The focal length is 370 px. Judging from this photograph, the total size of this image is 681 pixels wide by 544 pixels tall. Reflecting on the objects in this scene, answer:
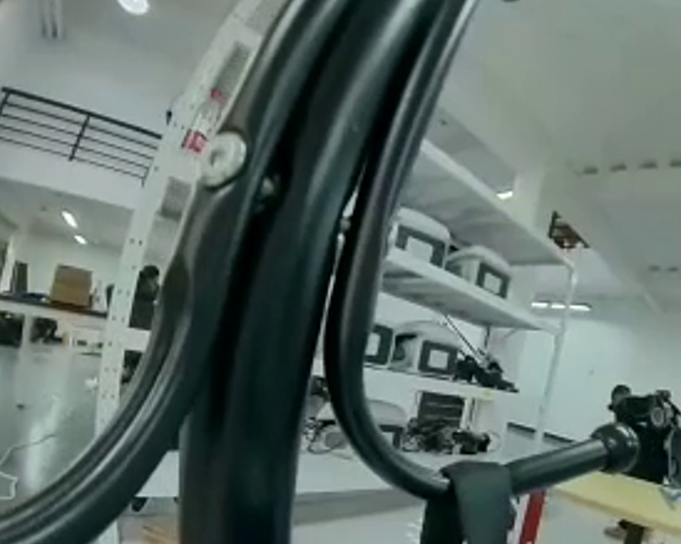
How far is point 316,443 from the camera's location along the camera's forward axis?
150.3cm

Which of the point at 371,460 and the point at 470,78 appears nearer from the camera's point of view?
the point at 371,460

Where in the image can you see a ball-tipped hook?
(572, 458)

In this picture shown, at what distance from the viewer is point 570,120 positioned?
7.544 ft

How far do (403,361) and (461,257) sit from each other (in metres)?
0.550

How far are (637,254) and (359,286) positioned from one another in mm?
4640

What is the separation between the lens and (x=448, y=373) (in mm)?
1655

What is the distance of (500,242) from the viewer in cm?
203.3

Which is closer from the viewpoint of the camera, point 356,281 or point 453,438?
point 356,281

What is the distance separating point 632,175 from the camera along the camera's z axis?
2383mm

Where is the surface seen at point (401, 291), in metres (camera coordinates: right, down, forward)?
(0.300, 0.095, 1.965)

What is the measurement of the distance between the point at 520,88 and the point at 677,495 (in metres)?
2.497

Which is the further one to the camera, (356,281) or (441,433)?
(441,433)

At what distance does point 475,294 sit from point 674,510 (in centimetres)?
120.4

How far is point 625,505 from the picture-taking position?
81.8 centimetres

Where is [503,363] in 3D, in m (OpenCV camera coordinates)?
(0.983, 0.541, 2.158)

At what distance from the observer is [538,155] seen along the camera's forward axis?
254.2 cm

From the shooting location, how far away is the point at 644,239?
3113mm
